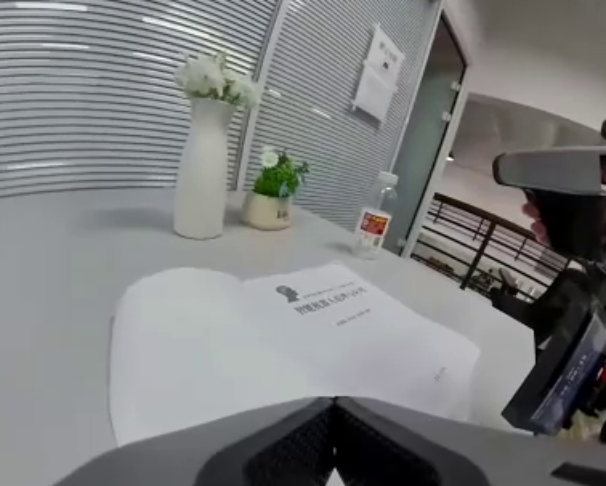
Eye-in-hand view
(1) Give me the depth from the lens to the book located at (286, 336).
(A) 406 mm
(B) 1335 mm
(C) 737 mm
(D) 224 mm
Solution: D
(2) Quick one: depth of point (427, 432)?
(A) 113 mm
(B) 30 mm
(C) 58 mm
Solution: C
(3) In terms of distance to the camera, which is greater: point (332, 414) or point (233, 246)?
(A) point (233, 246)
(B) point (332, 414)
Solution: A
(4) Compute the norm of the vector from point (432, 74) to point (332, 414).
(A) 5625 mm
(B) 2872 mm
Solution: B
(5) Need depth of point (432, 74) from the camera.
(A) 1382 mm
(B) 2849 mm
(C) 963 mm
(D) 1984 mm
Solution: D
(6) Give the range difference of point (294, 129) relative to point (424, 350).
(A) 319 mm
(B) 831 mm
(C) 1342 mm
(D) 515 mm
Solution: B
